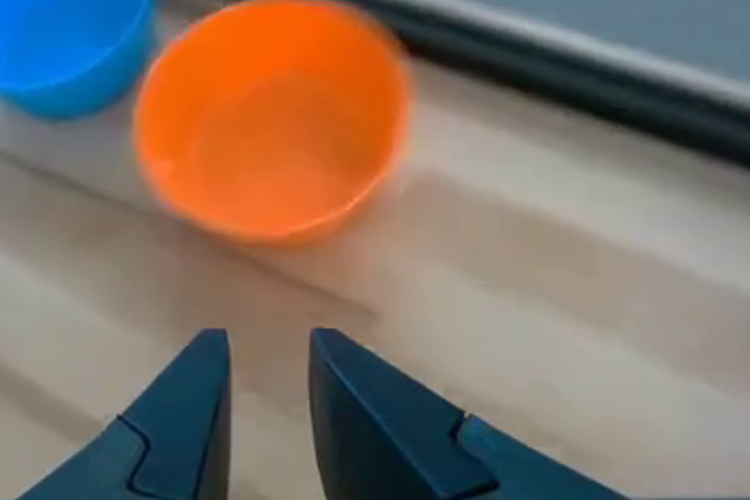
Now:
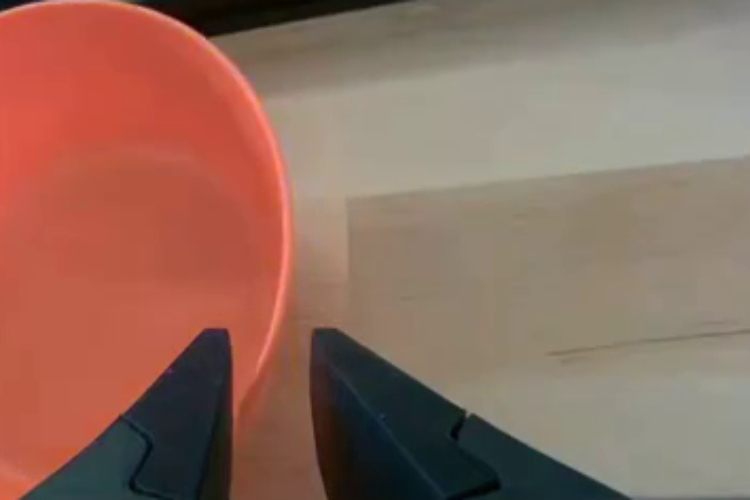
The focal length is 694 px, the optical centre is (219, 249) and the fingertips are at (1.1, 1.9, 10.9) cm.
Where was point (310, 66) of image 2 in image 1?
[436, 95]
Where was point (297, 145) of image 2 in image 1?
[411, 129]
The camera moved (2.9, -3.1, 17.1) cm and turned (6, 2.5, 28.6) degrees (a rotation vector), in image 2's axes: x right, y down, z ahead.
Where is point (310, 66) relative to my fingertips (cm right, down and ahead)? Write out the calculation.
Match in image 1: (436, 95)
Lens distortion: small
Corrected for the turn = (436, 95) rotated by (-6, -2.5, -28.6) degrees = (321, 94)
Parallax in y = 94 - 66 = 28 px
Pixels from centre = 94 - 249 = -155 px
Depth = (focal length · move down - pixels from centre · move ahead) / parallax = (694 · (-3.1) - (-155) · 17.1) / 28 = (-2151.4 - (-2650.5)) / 28 = 499.1 / 28 = 17.8 cm
Right of the camera = (x - centre x) · depth / focal length = (310 - 219) · 17.8 / 694 = 2.3 cm
Down from the camera = (y - centre y) · depth / focal length = (66 - 249) · 17.8 / 694 = -4.7 cm
From the fingertips = (right, down, depth) - fingertips = (2.3, -4.7, 17.8) - (1.1, 1.9, 10.9) = (1.2, -6.6, 6.9) cm
Would closing now pinch that exact spot? no
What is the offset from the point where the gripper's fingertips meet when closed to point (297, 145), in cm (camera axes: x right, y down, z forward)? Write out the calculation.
Match in image 1: (411, 129)
Lens distortion: small
Corrected for the turn = (411, 129) rotated by (-6, -2.5, -28.6) degrees = (316, 133)
Parallax in x = 316 - 297 = 19 px
Pixels from centre = 316 - 219 = 97 px
Depth = (focal length · move right - pixels from centre · move ahead) / parallax = (694 · 2.9 - 97 · 17.1) / 19 = (2012.6 - 1658.7) / 19 = 353.9 / 19 = 18.6 cm
Right of the camera = (x - centre x) · depth / focal length = (297 - 219) · 18.6 / 694 = 2.1 cm
Down from the camera = (y - centre y) · depth / focal length = (145 - 249) · 18.6 / 694 = -2.8 cm
From the fingertips = (right, down, depth) - fingertips = (2.1, -2.8, 18.6) - (1.1, 1.9, 10.9) = (1.0, -4.7, 7.7) cm
Would closing now pinch that exact spot? no
